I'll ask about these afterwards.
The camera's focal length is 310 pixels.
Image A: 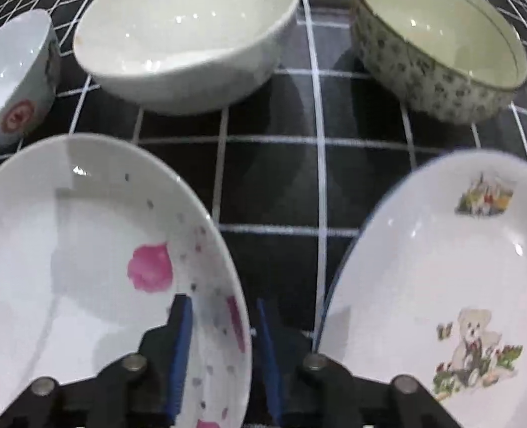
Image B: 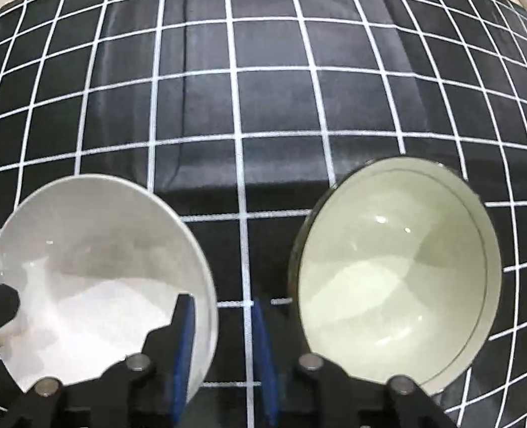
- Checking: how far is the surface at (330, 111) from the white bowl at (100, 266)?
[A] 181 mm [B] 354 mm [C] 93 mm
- [A] 181 mm
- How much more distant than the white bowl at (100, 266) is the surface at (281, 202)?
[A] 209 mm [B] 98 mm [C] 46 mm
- [C] 46 mm
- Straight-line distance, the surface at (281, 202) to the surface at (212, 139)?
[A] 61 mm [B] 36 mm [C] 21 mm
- [A] 61 mm
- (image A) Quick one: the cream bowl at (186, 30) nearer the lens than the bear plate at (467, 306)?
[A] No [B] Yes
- [A] No
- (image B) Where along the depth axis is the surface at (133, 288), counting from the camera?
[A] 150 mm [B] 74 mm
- [A] 150 mm
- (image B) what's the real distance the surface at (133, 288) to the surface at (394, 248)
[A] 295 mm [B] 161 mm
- [B] 161 mm
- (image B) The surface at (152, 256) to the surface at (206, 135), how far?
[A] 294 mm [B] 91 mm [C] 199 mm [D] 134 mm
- [B] 91 mm
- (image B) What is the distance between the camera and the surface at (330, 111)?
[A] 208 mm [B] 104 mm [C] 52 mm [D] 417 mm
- [A] 208 mm
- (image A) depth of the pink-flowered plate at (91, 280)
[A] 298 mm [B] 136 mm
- [B] 136 mm
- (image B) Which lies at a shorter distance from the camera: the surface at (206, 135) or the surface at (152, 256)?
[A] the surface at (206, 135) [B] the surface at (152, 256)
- [B] the surface at (152, 256)
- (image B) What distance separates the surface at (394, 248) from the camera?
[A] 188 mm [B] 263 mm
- [A] 188 mm
